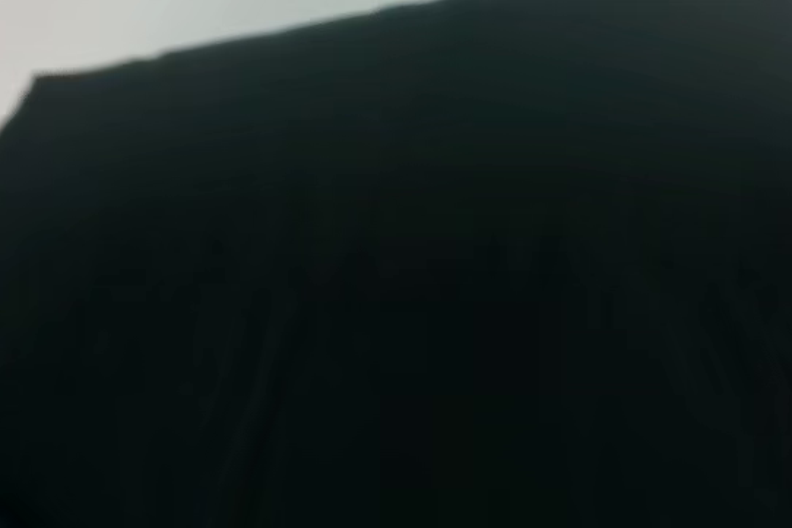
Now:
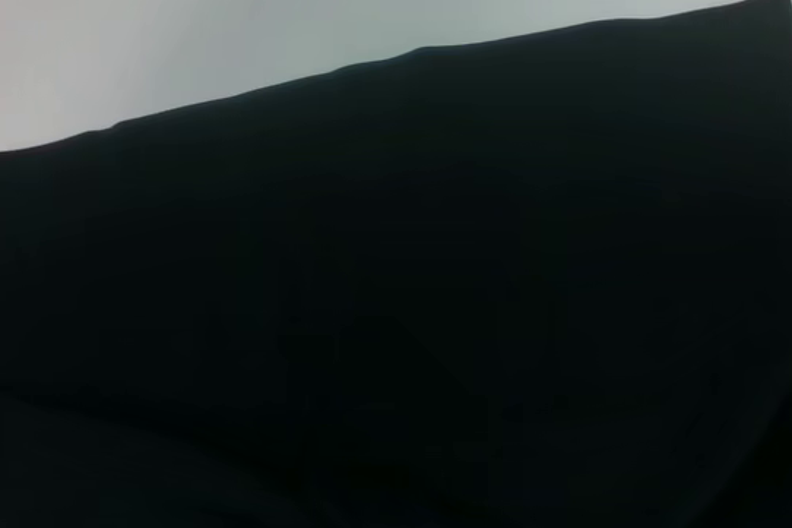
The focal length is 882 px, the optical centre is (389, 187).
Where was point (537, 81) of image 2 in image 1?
[572, 22]
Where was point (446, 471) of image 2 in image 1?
[427, 364]
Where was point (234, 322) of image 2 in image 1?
[242, 224]
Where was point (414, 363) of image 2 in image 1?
[411, 267]
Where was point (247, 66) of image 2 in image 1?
[292, 5]
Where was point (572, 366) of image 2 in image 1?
[569, 275]
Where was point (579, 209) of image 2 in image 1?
[597, 136]
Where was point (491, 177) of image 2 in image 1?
[514, 106]
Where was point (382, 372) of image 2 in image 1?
[378, 273]
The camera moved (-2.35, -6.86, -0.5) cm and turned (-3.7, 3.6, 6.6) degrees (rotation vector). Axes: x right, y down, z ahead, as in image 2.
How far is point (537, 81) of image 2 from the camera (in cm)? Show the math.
In image 1: (572, 22)
Lens distortion: small
Without the rotation = (572, 22) rotated by (3.7, -3.6, -6.6) degrees = (494, -53)
Parallax in y = -53 - 81 = -134 px
Pixels from centre = -53 - 187 = -240 px
Depth = (focal length * move down - pixels from centre * move ahead) / parallax = (882 * (-6.86) - (-240) * (-0.5)) / (-134) = (-6050.52 - 120) / (-134) = -6170.52 / (-134) = 46.0 cm
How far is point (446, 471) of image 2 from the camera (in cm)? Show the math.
In image 1: (427, 364)
Lens distortion: small
Without the rotation = (427, 364) rotated by (3.7, -3.6, -6.6) degrees = (388, 303)
Parallax in y = 303 - 471 = -168 px
Pixels from centre = 303 - 187 = 116 px
Depth = (focal length * move down - pixels from centre * move ahead) / parallax = (882 * (-6.86) - 116 * (-0.5)) / (-168) = (-6050.52 - (-58)) / (-168) = -5992.52 / (-168) = 35.7 cm
